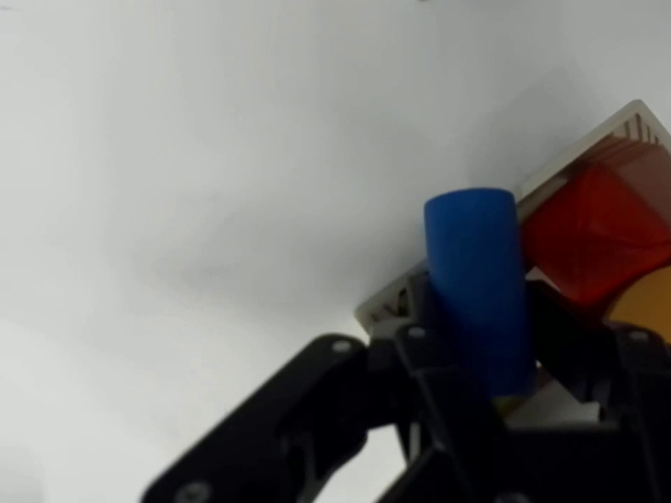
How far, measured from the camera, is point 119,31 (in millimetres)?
261

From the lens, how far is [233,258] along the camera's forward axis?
24.7 centimetres

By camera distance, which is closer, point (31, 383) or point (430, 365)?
point (430, 365)

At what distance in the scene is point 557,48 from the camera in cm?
25.0

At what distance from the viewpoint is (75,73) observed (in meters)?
0.259

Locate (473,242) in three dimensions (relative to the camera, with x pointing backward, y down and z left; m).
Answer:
(-0.149, -0.003, -0.041)

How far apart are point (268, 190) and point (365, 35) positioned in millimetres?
91

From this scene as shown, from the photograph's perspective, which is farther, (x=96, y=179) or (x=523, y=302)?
(x=96, y=179)

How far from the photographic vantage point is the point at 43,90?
25.9cm

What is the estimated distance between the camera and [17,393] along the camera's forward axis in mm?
245

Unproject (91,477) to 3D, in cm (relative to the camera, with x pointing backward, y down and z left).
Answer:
(-24.0, 10.1, 10.8)

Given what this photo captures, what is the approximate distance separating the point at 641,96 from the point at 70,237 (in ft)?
0.936

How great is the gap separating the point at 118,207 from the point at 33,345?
0.237 feet

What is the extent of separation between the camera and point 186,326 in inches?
9.62

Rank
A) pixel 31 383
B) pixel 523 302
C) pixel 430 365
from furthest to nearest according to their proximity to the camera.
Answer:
pixel 31 383 > pixel 523 302 > pixel 430 365

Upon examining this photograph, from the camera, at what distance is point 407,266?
243mm

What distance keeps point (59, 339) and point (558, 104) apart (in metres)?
0.262

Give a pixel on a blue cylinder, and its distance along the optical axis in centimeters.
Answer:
(476, 252), 14.9 centimeters
